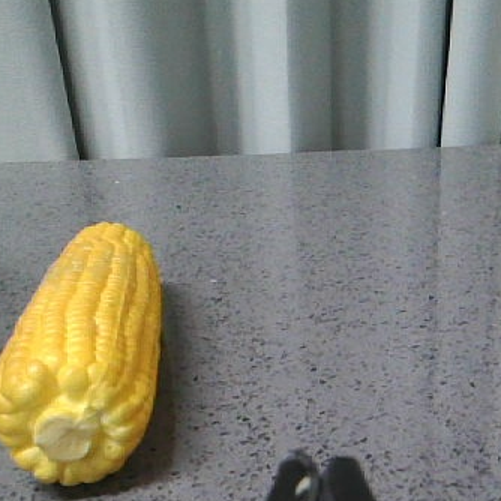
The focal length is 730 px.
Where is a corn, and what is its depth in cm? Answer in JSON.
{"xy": [77, 368], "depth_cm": 22.0}
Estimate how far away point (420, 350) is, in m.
0.316
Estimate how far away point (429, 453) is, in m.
0.253
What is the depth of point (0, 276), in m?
0.396
